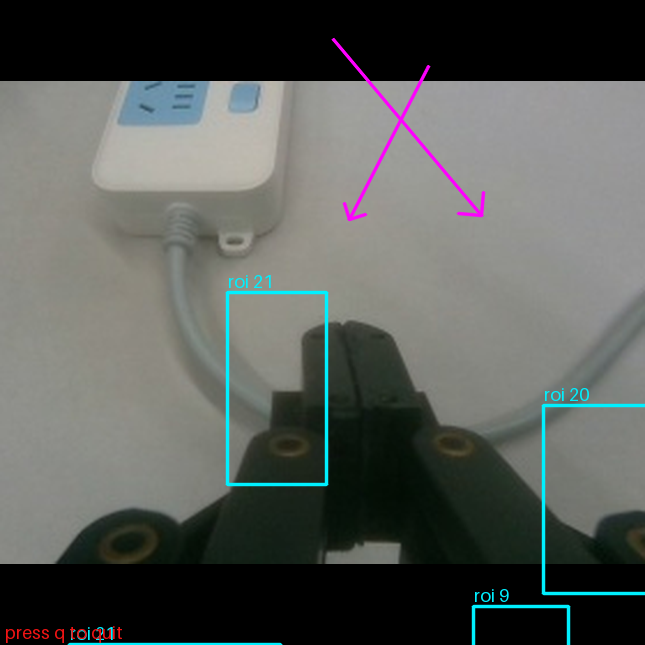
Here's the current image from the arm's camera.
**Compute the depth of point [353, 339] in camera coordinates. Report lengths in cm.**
11.4 centimetres

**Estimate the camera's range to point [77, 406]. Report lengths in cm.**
17.1 centimetres

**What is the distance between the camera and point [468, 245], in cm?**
20.1 centimetres

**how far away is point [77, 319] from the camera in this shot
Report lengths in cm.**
18.7 centimetres

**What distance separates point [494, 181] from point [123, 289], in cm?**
16.0 centimetres

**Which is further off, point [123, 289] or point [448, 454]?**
point [123, 289]

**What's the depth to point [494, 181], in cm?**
21.6 centimetres

